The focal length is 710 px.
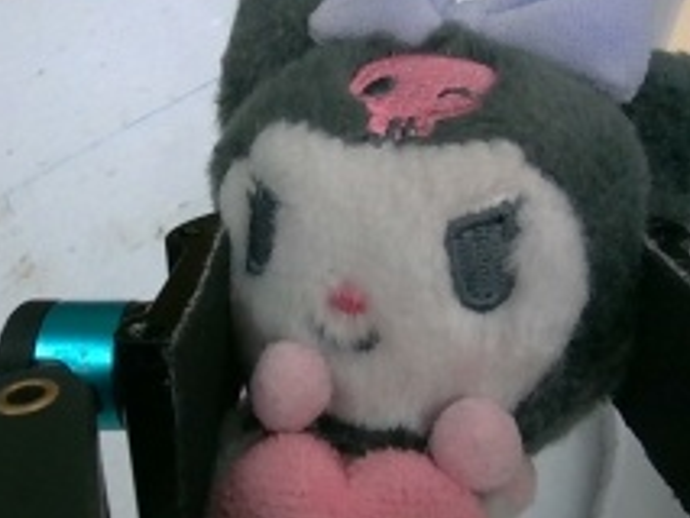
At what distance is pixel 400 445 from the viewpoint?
0.080 m

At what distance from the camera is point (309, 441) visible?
0.077 meters

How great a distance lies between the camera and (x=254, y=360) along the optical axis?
3.34 inches

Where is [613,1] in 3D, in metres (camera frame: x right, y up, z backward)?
(0.031, 0.029, -0.079)

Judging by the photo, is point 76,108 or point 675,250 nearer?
point 675,250

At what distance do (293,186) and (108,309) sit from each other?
26mm

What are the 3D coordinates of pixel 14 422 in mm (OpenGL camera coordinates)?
(-29, -14, -63)

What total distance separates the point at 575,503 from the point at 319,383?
0.162m

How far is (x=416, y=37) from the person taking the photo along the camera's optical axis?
8.2 centimetres

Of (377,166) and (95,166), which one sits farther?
(95,166)

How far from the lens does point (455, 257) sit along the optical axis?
7.3 centimetres

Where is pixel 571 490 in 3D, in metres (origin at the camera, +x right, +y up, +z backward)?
(0.068, -0.069, -0.212)

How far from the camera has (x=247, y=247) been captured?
0.270 ft

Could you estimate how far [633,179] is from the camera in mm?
79

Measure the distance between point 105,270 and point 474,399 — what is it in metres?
0.222

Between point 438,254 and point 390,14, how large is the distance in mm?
31

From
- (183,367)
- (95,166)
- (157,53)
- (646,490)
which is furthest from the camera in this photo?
(157,53)

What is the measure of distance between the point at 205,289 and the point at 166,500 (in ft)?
0.073

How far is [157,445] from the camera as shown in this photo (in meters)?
0.072

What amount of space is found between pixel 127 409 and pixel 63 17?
33.4cm

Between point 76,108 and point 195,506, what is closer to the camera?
point 195,506

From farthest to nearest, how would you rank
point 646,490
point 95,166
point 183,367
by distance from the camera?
point 95,166 → point 646,490 → point 183,367

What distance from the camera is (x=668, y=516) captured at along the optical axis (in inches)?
7.54
